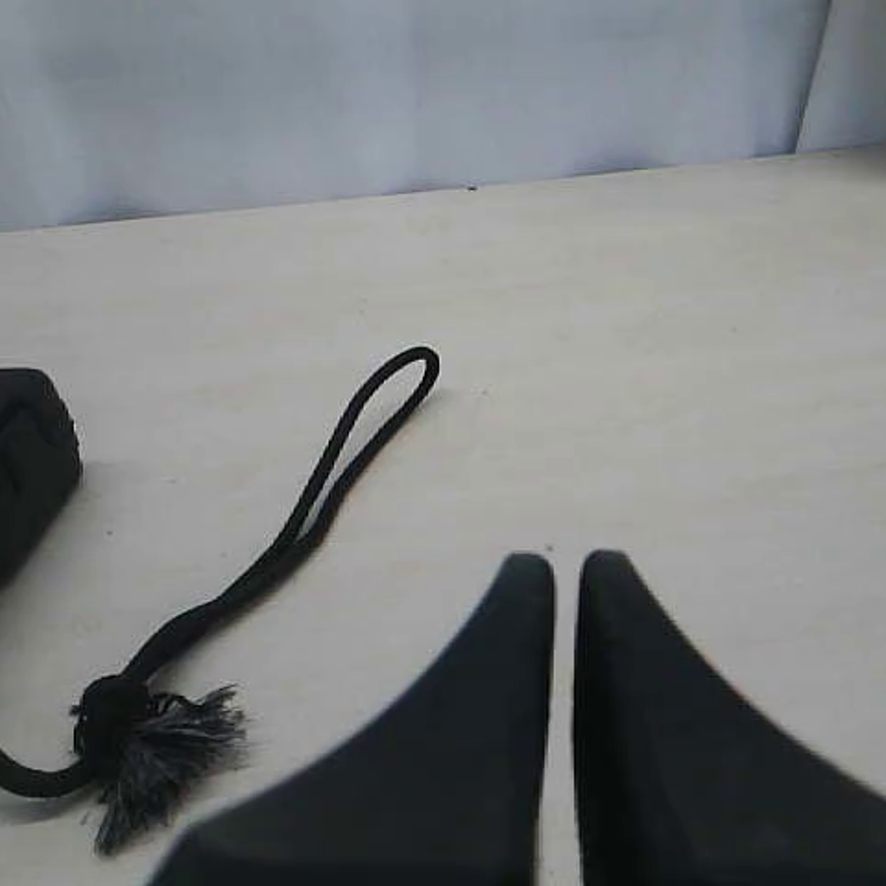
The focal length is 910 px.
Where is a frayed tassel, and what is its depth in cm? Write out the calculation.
Location: (189, 739)
Opposite edges: (131, 729), (185, 794)
Apparent size = sqrt((185 - 131)^2 + (794 - 729)^2) = 85 px
Real size: about 2.9 cm
Depth = focal length * real size / apparent size = 910 * 2.9 / 85 = 31.0 cm
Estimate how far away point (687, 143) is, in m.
0.757
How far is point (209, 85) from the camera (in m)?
0.641
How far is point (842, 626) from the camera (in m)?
0.352
